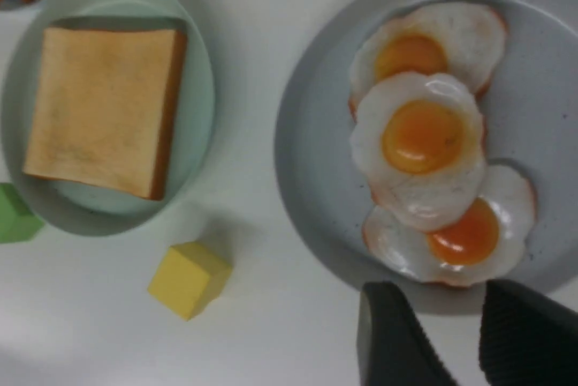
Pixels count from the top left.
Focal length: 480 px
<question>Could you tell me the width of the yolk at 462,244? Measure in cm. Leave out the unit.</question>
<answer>2.4</answer>
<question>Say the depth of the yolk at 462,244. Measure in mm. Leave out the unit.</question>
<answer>263</answer>
